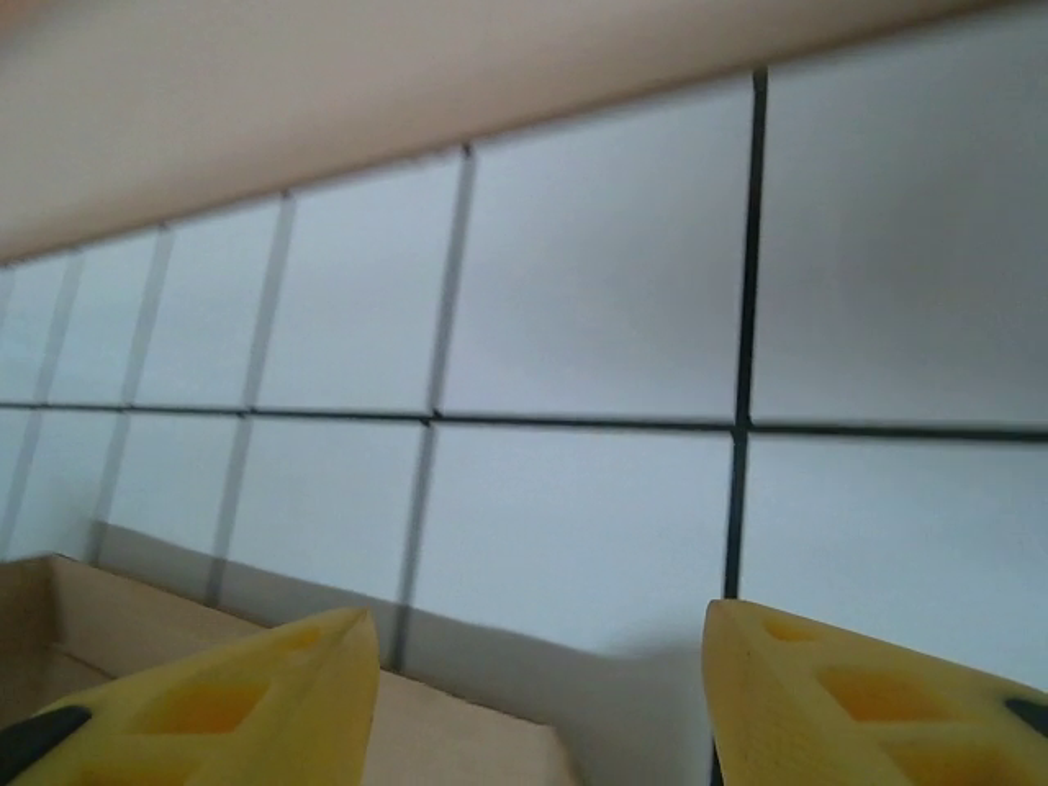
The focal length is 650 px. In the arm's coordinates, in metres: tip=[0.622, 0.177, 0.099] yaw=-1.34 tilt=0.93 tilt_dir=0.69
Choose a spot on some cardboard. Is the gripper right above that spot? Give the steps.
Cardboard: at (82, 626)
Where the gripper would land: (698, 630)
Gap right in the picture ~ -0.277 m
Gap up in the picture ~ 0.005 m
Picture right, in the arm's axes = (cos(yaw), sin(yaw)) = (cos(-1.34), sin(-1.34)) = (0.229, -0.973)
Picture up, in the arm's axes = (-sin(yaw), cos(yaw)) = (0.973, 0.229)
Move = gap right * picture right + gap up * picture up = -0.277 * (0.229, -0.973) + 0.005 * (0.973, 0.229) = (-0.059, 0.271) m
Target = tip + move = (0.622, 0.177) + (-0.059, 0.271) = (0.563, 0.448) m
Length of the move = sqrt((-0.059)**2 + 0.271**2) = 0.277 m
Lined up (within 0.02 m)? 0.277 >= 0.02, so no
